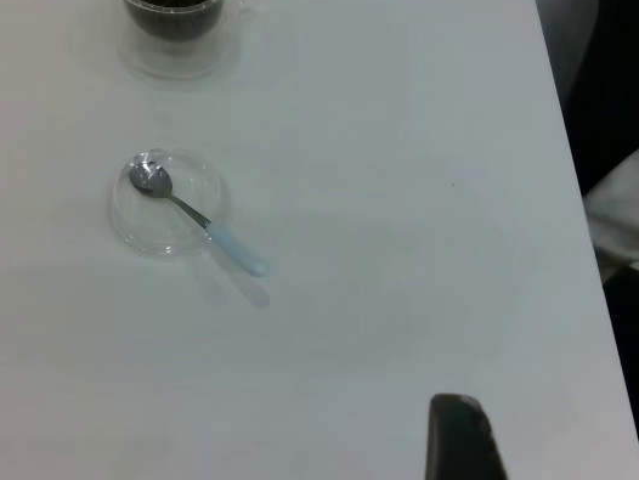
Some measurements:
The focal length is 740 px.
Input: What's the range from the camera to the spot at (453, 441)? (Unit: mm)
Output: 106 mm.
Input: What is the depth value of the spot at (454, 263)? (Unit: mm)
Output: 537 mm.
Input: Compared with the spot at (146, 427), is the spoon at (192, 213) closer to the camera?
Output: No.
